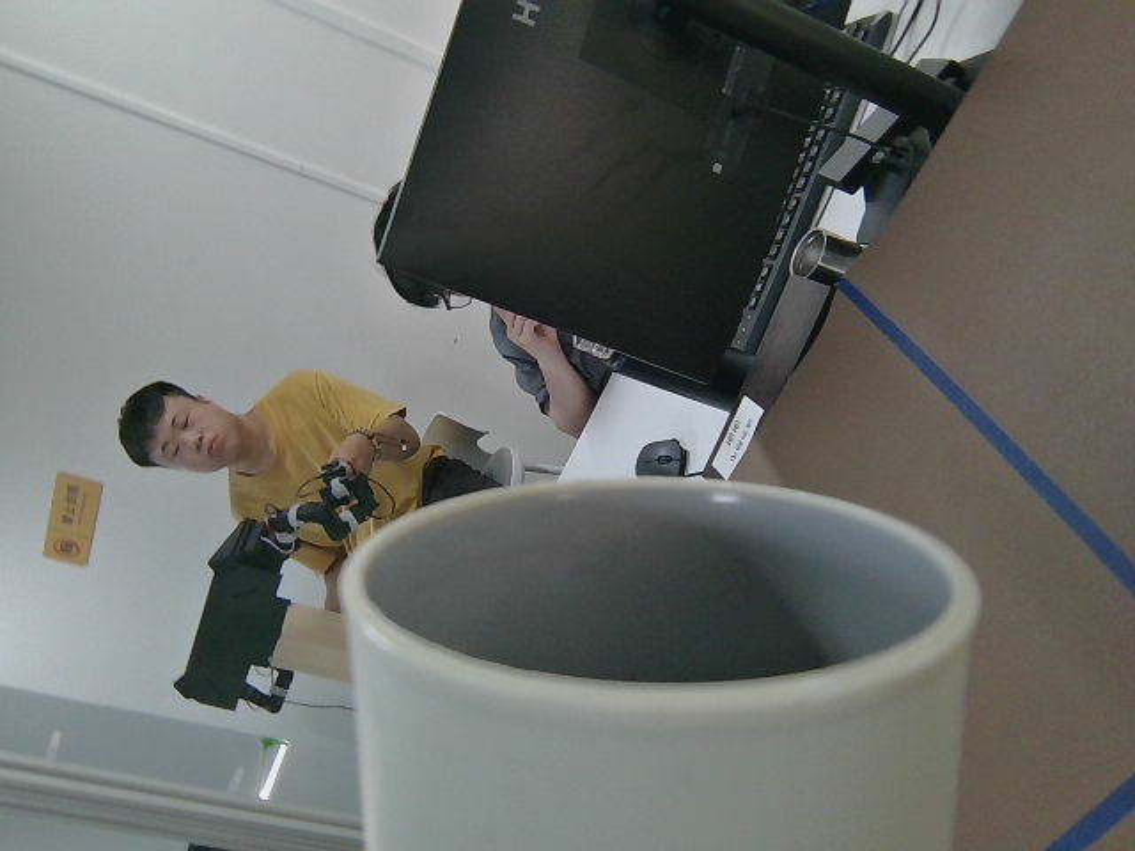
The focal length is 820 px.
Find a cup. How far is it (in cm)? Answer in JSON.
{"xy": [657, 711], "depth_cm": 8.0}
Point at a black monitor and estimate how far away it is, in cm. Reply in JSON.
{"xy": [621, 160], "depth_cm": 68.3}
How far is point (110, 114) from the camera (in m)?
2.28
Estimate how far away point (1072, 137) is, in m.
0.47
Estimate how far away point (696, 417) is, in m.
1.08
